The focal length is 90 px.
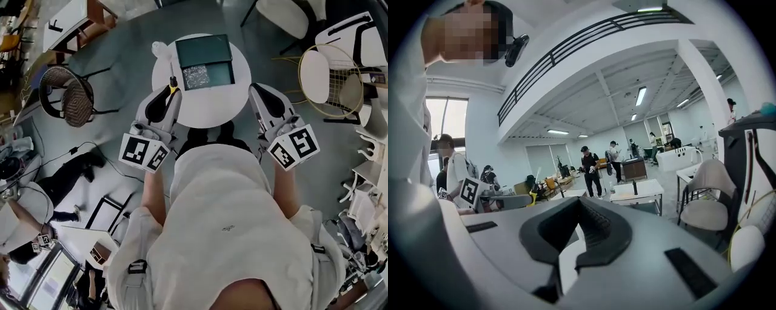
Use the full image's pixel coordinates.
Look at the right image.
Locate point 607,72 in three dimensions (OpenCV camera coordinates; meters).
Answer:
(0.544, -1.630, 1.503)

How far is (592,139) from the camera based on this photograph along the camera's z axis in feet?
17.061

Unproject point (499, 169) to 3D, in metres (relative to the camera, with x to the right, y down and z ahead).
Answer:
(-3.023, 0.652, 2.735)

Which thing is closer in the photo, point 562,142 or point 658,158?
point 658,158

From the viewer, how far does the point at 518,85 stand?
2046 mm

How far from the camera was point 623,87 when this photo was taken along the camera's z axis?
2030mm

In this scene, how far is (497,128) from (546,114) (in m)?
2.239

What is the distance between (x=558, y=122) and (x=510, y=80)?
2.570 metres

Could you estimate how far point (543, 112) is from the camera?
2.456 metres

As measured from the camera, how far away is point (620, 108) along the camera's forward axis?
3.366m

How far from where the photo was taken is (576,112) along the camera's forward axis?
9.729ft

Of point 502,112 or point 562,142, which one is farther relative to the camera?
point 562,142

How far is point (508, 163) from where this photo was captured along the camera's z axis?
10.180ft

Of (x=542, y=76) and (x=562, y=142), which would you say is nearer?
(x=542, y=76)

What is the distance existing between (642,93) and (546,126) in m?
3.442

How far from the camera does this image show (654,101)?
294.2cm

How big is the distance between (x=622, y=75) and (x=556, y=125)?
270.2cm
